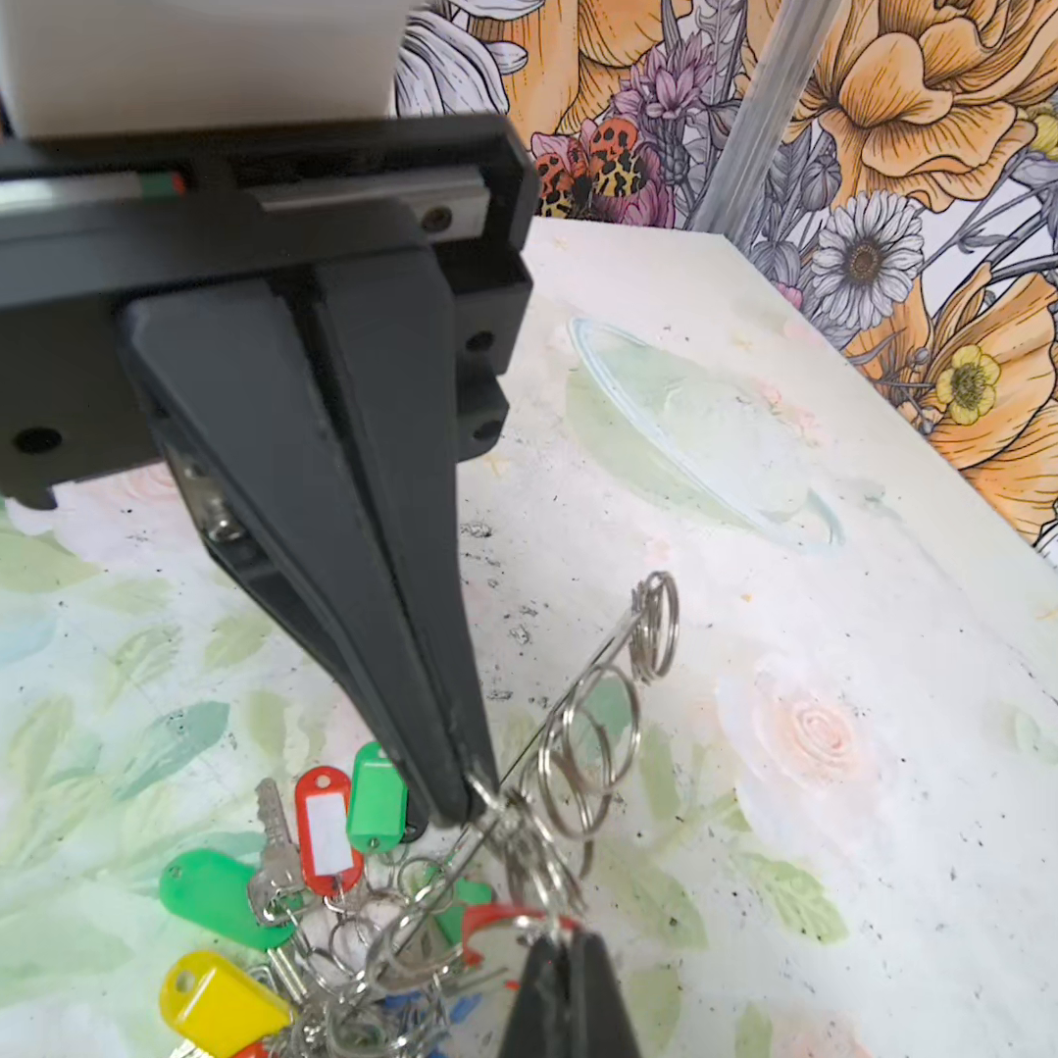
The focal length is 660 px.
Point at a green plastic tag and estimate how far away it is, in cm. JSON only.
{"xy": [203, 882], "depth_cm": 23.4}
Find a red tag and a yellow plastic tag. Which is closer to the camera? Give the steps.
Red tag: at (333, 862), depth ≈ 25.1 cm
Yellow plastic tag: at (223, 1009), depth ≈ 20.9 cm
Compare the depths: 20.9 < 25.1
Closer to the camera: yellow plastic tag
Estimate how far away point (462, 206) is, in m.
0.123
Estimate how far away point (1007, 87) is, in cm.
54.9
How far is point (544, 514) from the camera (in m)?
0.399
